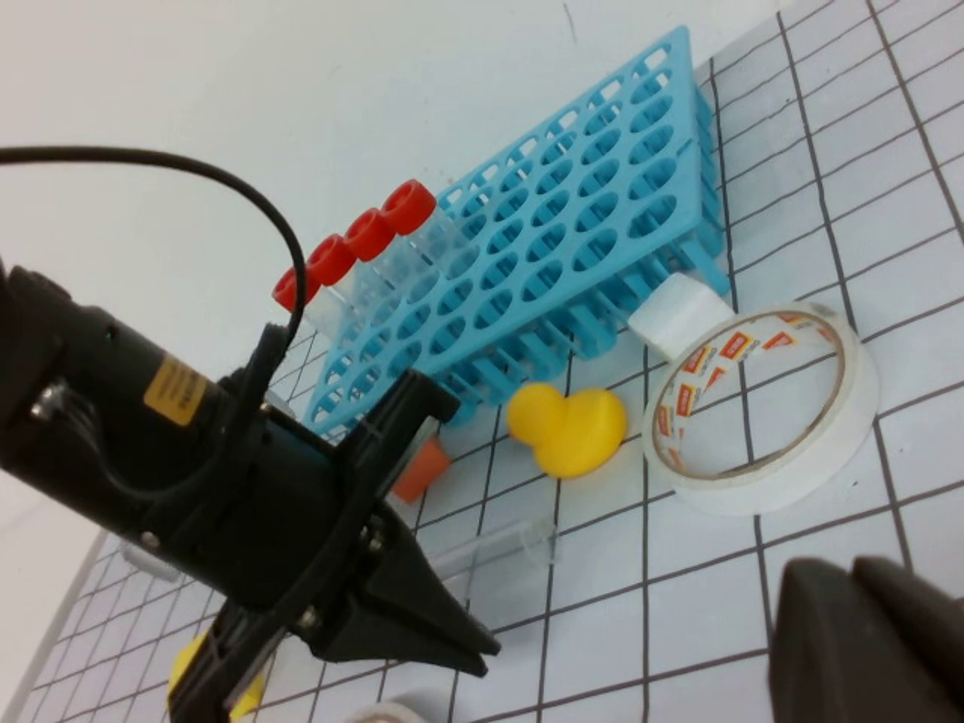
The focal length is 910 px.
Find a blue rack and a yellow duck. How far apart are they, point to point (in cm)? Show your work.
Blue rack: pixel (603, 226), depth ~ 44.1 cm
Yellow duck: pixel (570, 430), depth ~ 40.7 cm
Gap in the image plane ~ 9.9 cm
Depth gap = 44.1 - 40.7 = 3.4 cm
Total distance = sqrt(gap in the image plane**2 + depth gap**2) = sqrt(9.9**2 + 3.4**2) = 10.5 cm
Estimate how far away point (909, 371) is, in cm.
33.5
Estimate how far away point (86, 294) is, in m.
0.822
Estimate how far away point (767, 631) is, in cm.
30.6
